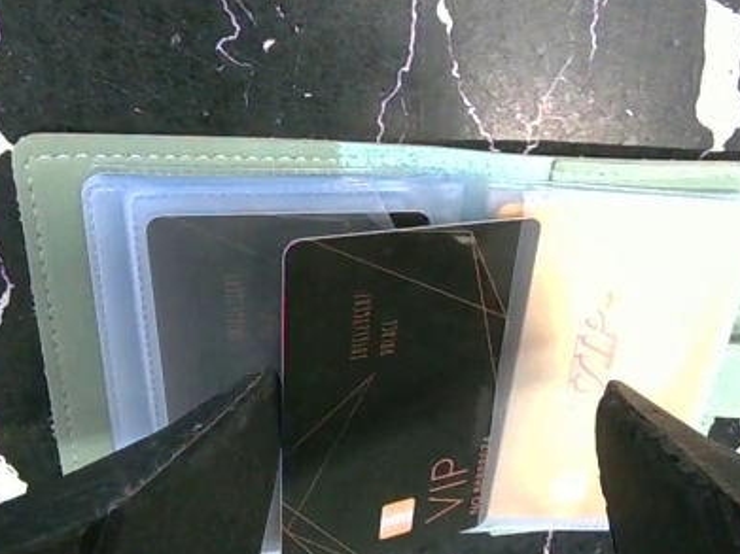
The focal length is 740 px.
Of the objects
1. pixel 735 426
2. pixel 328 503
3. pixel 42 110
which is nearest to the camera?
pixel 42 110

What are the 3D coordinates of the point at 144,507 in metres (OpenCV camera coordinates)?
(-0.026, 0.027, 0.087)

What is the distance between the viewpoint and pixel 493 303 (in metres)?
0.152

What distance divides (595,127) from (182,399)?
0.335ft

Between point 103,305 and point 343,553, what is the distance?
7.7 cm

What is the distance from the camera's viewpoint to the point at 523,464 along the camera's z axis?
177 mm

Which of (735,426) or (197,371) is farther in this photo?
(735,426)

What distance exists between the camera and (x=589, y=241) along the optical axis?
0.151 metres

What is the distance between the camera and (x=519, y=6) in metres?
0.140

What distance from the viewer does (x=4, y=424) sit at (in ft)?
0.549

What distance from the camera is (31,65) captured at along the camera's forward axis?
136 millimetres

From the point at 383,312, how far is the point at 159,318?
0.141 ft

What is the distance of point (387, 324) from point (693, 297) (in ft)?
0.230

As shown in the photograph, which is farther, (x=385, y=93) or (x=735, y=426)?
(x=735, y=426)

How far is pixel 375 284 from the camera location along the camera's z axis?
141 mm

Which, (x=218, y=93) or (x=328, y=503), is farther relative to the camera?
(x=328, y=503)

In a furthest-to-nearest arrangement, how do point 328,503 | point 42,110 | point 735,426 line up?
point 735,426
point 328,503
point 42,110

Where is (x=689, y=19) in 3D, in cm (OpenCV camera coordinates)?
(6.4, -5.2, 14.5)

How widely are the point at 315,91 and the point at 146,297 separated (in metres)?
0.051

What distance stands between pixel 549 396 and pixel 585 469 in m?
0.027

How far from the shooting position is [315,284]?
0.451 feet

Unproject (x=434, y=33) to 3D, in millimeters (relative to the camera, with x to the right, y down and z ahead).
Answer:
(12, -46, 141)

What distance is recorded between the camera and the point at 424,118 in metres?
0.148
